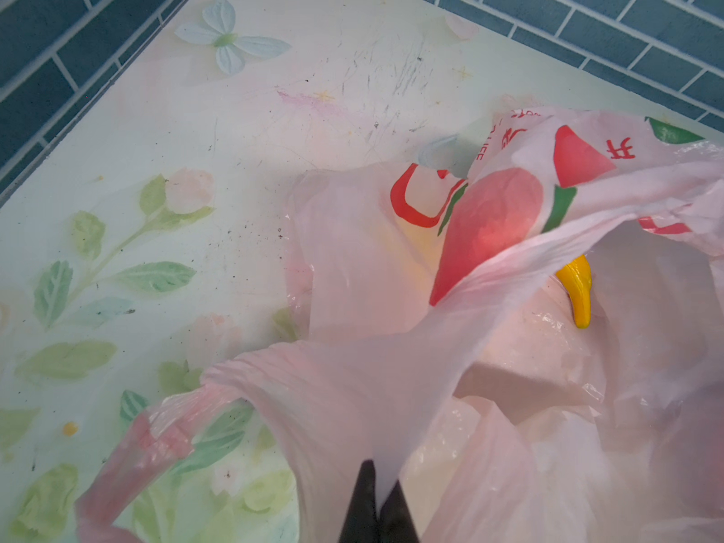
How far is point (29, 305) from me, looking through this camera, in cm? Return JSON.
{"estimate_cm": 22.5}

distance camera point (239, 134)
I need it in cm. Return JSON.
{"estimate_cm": 31.8}

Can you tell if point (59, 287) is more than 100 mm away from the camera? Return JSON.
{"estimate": true}

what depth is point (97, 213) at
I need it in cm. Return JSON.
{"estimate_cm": 26.2}

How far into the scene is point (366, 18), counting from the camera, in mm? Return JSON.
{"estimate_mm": 429}

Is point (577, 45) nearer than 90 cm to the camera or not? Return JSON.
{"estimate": true}

